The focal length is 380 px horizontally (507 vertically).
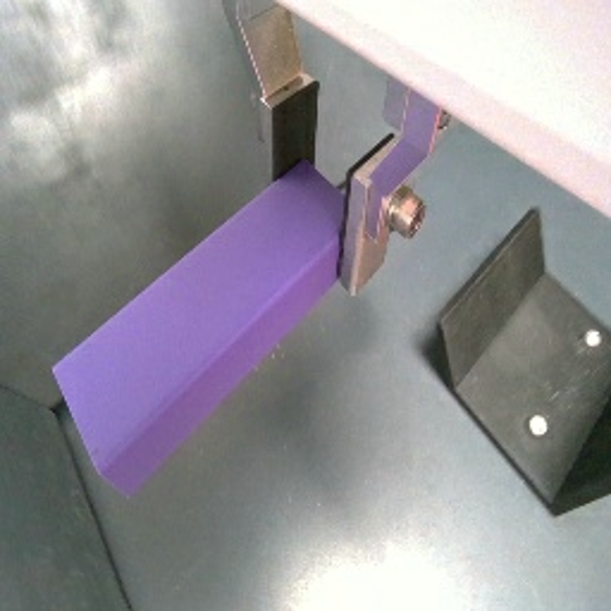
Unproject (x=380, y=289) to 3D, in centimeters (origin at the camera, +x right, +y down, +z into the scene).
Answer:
(6.2, -1.0, 28.1)

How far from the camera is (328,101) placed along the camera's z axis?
0.30 meters

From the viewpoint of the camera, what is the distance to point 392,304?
0.907 feet

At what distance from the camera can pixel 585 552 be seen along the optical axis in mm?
212

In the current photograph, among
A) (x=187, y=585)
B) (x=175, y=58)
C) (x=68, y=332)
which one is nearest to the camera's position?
(x=187, y=585)

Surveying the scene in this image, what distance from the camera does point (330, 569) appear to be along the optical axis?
201mm

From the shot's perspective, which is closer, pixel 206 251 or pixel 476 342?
pixel 206 251

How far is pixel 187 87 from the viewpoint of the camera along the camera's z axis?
0.25 metres

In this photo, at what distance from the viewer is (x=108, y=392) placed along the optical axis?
11.8 centimetres

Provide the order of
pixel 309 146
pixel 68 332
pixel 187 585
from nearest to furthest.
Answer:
pixel 309 146 < pixel 187 585 < pixel 68 332

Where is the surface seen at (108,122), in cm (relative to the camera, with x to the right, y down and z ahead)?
(-11.5, -8.4, 22.5)

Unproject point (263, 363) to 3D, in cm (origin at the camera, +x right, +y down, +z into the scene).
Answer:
(-2.3, 2.8, 25.0)

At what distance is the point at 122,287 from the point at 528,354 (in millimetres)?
273

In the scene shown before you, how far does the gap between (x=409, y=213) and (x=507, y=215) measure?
24.4 centimetres

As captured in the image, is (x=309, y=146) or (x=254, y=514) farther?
(x=254, y=514)

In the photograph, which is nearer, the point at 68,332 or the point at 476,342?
the point at 68,332

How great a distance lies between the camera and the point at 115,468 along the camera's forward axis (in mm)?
113

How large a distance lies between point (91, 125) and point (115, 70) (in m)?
0.03

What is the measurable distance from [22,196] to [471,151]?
36.1 centimetres

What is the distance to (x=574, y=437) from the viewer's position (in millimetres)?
232

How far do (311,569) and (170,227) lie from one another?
178 mm

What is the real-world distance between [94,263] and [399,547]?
0.716 feet

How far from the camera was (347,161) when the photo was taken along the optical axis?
31.5 cm
